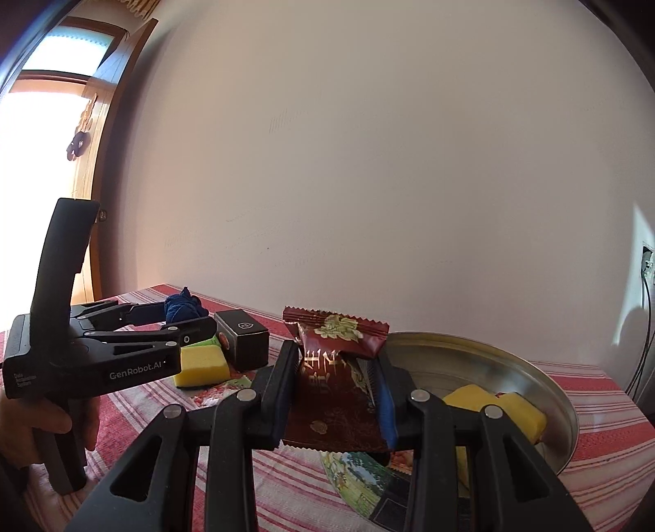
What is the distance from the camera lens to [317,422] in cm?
8.9

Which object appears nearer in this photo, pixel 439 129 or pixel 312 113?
pixel 439 129

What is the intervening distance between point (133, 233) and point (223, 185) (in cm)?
48.3

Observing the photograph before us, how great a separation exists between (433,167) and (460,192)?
0.062 meters

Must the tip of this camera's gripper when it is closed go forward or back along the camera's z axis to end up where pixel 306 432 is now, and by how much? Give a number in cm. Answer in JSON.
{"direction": "back", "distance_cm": 4.1}

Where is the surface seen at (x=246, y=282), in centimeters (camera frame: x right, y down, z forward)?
(-18.6, 0.1, 54.4)

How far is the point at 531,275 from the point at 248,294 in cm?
58.4

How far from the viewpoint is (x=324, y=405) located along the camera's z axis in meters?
0.092

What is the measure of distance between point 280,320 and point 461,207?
15.86 inches

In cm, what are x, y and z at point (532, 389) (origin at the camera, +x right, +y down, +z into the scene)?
(25.1, 13.3, 21.6)

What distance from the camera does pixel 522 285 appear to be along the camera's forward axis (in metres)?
0.360

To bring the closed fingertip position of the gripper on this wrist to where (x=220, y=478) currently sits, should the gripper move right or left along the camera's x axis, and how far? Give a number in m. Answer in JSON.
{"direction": "left", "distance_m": 0.027}

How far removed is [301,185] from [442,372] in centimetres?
40.3

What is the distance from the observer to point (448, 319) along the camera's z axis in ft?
1.369

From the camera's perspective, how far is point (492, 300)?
1.261 feet

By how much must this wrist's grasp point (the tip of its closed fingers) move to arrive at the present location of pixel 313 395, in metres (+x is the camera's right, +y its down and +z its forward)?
(-0.008, 0.009, -0.036)

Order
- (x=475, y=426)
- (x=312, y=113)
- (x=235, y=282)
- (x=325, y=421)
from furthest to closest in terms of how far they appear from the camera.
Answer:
(x=235, y=282) > (x=312, y=113) > (x=325, y=421) > (x=475, y=426)

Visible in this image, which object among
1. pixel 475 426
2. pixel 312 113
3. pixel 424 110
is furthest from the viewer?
pixel 312 113

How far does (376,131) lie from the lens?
392 mm

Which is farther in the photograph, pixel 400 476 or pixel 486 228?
pixel 486 228

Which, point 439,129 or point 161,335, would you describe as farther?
point 439,129

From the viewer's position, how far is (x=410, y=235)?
41.3 cm

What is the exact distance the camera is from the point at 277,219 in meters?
0.488

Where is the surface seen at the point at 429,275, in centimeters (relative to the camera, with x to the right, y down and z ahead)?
(17.2, -1.2, 41.5)

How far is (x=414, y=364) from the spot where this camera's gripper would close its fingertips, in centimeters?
23.8

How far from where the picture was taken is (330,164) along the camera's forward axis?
43.2 centimetres

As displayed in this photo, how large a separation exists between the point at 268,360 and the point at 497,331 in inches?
15.88
